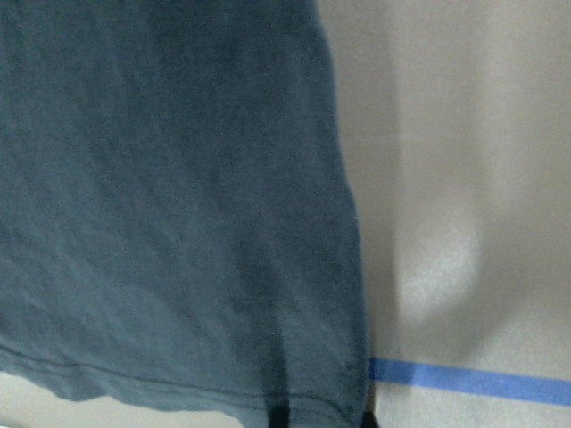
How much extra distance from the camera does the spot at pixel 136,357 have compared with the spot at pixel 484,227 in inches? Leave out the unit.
2.4

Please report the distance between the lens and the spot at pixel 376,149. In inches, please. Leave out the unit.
4.4

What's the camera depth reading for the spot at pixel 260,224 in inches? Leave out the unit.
5.2

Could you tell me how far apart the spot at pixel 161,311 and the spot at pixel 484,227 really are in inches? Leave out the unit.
4.6

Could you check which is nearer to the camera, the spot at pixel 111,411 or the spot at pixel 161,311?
spot at pixel 161,311

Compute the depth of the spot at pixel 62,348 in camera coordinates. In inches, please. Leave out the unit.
7.3

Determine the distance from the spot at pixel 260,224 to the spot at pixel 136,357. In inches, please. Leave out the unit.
3.5

